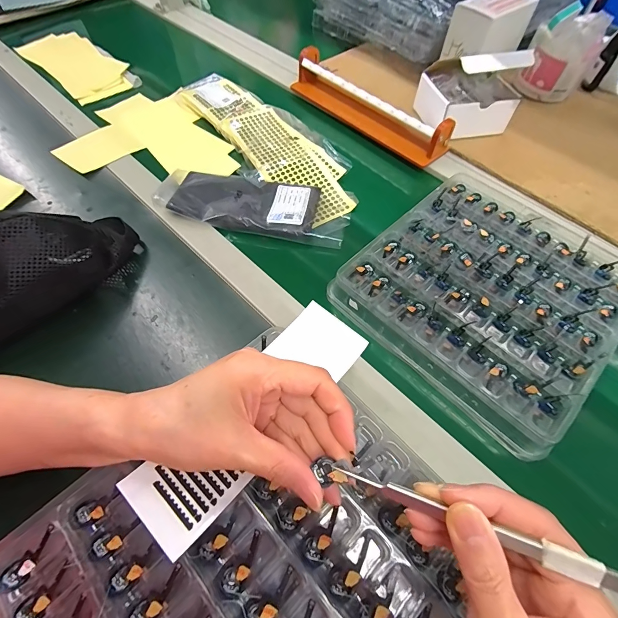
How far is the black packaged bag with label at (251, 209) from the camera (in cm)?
46.2
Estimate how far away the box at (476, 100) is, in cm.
52.1
